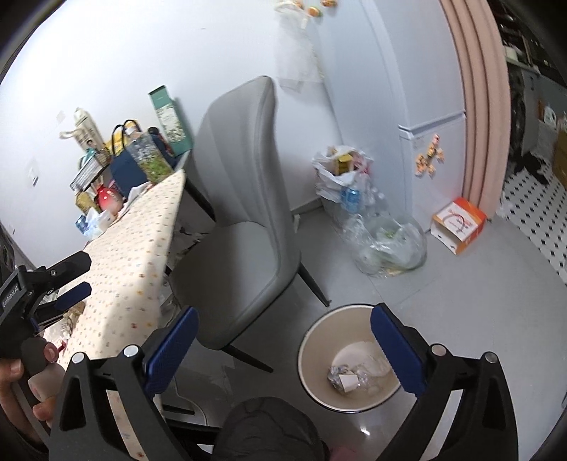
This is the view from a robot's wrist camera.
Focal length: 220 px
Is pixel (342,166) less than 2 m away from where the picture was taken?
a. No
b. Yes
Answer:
b
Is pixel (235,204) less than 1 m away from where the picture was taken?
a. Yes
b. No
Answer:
a
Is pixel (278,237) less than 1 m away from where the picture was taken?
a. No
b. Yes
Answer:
b
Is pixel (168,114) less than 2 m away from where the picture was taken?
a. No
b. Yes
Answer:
b
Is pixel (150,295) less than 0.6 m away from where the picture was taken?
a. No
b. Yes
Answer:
b
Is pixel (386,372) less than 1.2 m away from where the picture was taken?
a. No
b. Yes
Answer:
b
